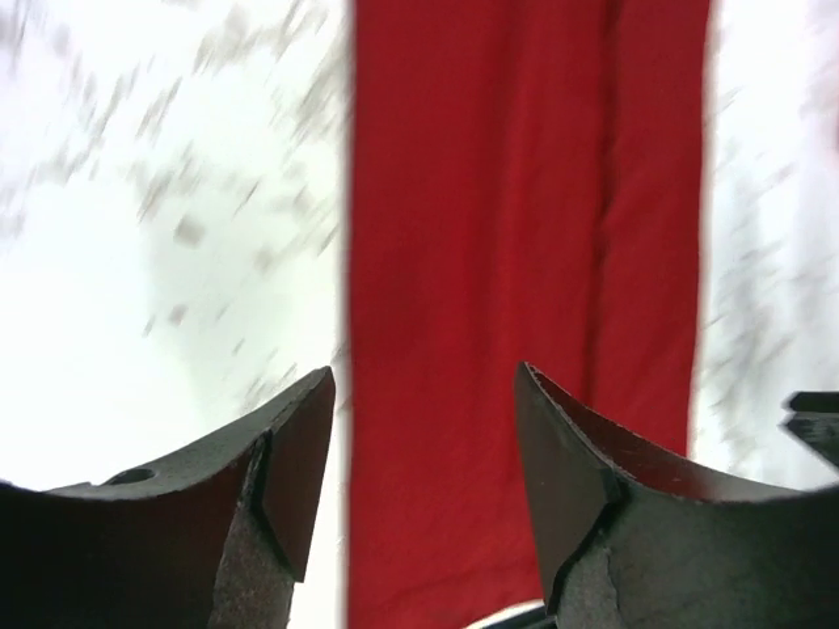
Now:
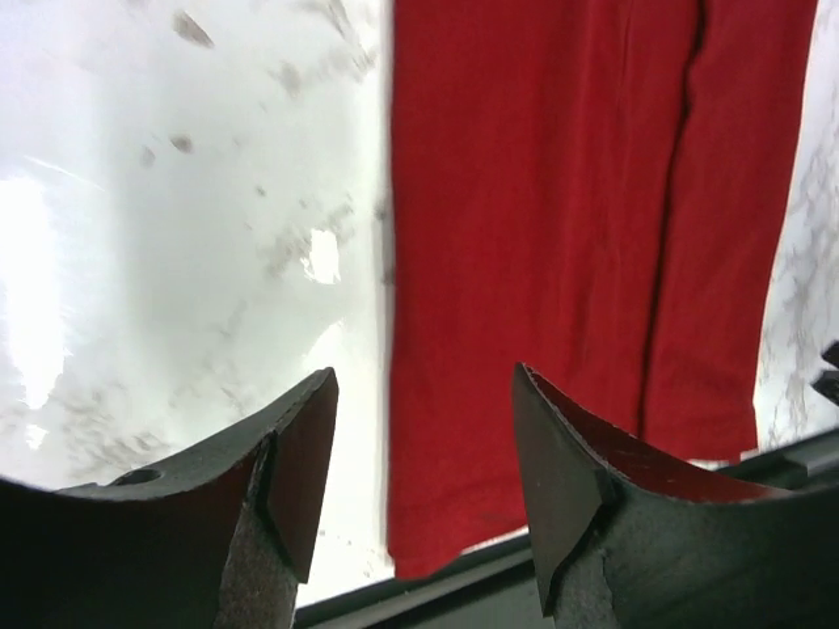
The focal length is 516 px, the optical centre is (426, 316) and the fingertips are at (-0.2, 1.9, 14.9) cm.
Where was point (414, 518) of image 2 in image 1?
[367, 619]
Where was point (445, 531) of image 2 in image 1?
[396, 627]
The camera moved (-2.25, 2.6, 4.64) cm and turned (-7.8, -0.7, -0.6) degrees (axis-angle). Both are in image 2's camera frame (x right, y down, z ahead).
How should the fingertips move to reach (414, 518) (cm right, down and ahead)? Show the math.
Match in image 1: (367, 619)
Lens distortion: small
With the camera's turn undone = (367, 619) rotated by (7.8, 0.7, 0.6) degrees = (374, 530)
Disparity in x = 374 - 414 = -40 px
Pixels from centre = 374 - 426 = -52 px
Depth = (focal length * move right - pixels from centre * move ahead) / disparity = (516 * (-2.25) - (-52) * 4.64) / (-40) = (-1161 - (-241.28)) / (-40) = -919.72 / (-40) = 23.0 cm
Right of the camera = (x - centre x) * depth / focal length = (414 - 426) * 23.0 / 516 = -0.5 cm
Down from the camera = (y - centre y) * depth / focal length = (518 - 316) * 23.0 / 516 = 9.0 cm
From the fingertips = (right, down, depth) - fingertips = (-0.5, 9.0, 23.0) - (-0.2, 1.9, 14.9) = (-0.3, 7.1, 8.1) cm
Would closing now pinch that exact spot? no
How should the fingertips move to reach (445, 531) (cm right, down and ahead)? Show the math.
Match in image 1: (396, 627)
Lens distortion: small
With the camera's turn undone = (396, 627) rotated by (7.8, 0.7, 0.6) degrees = (401, 538)
Disparity in x = 401 - 445 = -44 px
Pixels from centre = 401 - 426 = -25 px
Depth = (focal length * move right - pixels from centre * move ahead) / disparity = (516 * (-2.25) - (-25) * 4.64) / (-44) = (-1161 - (-116)) / (-44) = -1045 / (-44) = 23.8 cm
Right of the camera = (x - centre x) * depth / focal length = (445 - 426) * 23.8 / 516 = 0.9 cm
Down from the camera = (y - centre y) * depth / focal length = (531 - 316) * 23.8 / 516 = 9.9 cm
From the fingertips = (right, down, depth) - fingertips = (0.9, 9.9, 23.8) - (-0.2, 1.9, 14.9) = (1.1, 8.0, 8.9) cm
Would closing now pinch that exact spot? no
